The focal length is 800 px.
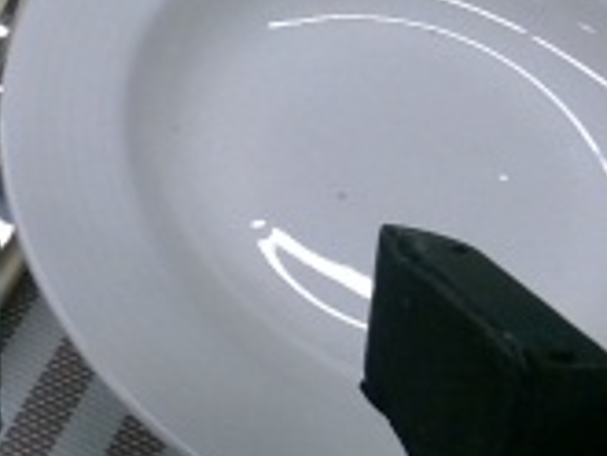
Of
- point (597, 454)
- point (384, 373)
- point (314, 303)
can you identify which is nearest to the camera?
point (597, 454)

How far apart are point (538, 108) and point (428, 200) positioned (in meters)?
0.046

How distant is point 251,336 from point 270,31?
3.89 inches

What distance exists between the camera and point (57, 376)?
18.1 centimetres

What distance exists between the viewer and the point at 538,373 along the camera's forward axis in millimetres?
78

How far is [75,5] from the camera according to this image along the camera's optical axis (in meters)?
0.197

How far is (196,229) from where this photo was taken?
196mm

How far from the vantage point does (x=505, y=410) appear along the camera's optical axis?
0.265 feet

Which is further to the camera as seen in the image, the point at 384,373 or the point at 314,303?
the point at 314,303

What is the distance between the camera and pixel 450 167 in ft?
0.756

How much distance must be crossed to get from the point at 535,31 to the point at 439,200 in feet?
0.207

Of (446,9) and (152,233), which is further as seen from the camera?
(446,9)

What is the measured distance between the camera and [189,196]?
0.201 m

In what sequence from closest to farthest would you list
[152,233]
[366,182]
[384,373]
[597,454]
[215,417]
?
[597,454] < [384,373] < [215,417] < [152,233] < [366,182]

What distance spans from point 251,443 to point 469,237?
9.2 centimetres

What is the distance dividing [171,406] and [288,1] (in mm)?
133

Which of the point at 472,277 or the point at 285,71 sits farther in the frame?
the point at 285,71

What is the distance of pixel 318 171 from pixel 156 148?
4.5 centimetres

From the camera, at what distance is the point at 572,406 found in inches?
3.11

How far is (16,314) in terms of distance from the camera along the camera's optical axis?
186mm

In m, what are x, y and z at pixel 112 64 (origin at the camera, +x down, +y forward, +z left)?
(-0.041, 0.195, 0.047)

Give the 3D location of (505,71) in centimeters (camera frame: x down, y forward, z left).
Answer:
(-4.5, 24.8, -5.6)

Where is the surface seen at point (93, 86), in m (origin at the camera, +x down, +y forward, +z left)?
(-0.035, 0.189, 0.051)
